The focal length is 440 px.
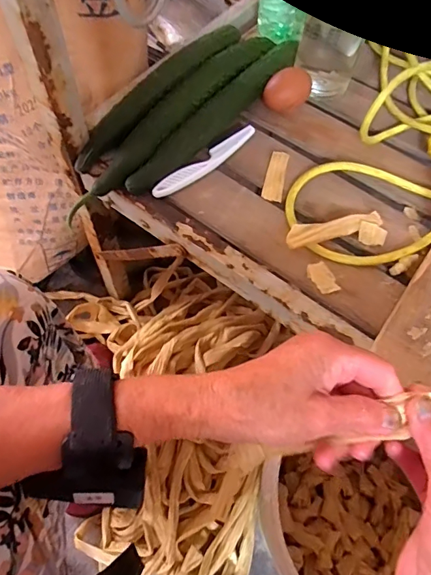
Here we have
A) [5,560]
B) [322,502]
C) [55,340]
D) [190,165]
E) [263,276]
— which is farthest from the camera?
[322,502]

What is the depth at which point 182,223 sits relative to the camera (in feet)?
1.401

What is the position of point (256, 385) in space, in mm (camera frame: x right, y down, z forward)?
(21, 51, 228)

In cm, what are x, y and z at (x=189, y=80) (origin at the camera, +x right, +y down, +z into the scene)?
(-2.8, -22.3, 47.2)

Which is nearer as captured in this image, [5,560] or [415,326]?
[5,560]

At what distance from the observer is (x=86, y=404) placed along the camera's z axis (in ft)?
0.730

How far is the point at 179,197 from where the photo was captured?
0.441 metres

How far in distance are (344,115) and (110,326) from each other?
472mm

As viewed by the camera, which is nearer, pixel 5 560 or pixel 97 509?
pixel 5 560

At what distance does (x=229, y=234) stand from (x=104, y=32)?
0.902 ft

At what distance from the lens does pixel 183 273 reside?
0.790m

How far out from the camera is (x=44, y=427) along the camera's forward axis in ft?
0.734

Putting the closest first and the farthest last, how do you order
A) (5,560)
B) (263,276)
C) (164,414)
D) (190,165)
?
(164,414) → (5,560) → (263,276) → (190,165)

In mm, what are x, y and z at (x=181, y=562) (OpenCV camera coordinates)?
(-45, 365, 580)

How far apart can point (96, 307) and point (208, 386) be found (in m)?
0.539

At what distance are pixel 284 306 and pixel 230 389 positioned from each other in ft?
0.585

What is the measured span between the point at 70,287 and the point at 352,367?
2.051 feet

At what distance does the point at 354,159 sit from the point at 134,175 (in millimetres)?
238

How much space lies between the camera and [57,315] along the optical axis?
35.9 cm

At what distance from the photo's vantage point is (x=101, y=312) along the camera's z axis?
2.403 feet

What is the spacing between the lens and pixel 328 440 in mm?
248

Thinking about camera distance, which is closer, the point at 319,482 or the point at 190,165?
the point at 190,165

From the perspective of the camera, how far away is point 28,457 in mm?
225
